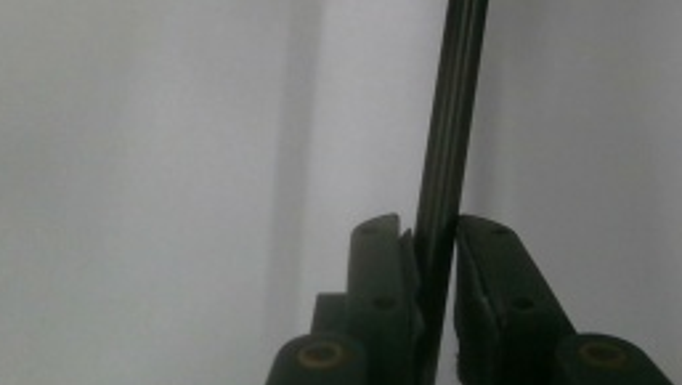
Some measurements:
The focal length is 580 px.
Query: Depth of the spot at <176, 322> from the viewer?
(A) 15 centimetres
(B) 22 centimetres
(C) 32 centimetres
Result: (A) 15 centimetres
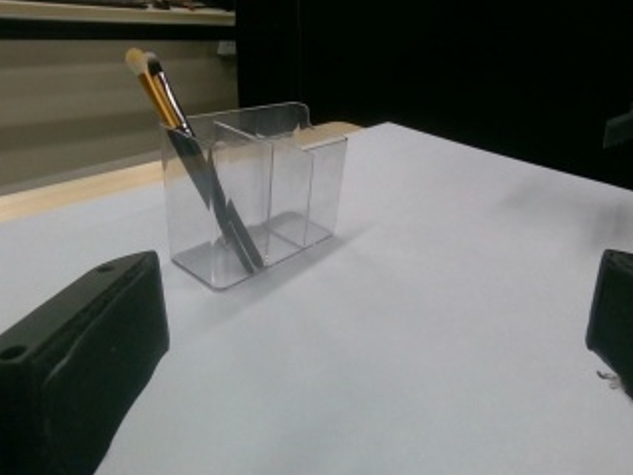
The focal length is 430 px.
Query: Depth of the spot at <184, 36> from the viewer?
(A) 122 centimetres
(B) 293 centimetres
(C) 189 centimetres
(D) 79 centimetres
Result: (A) 122 centimetres
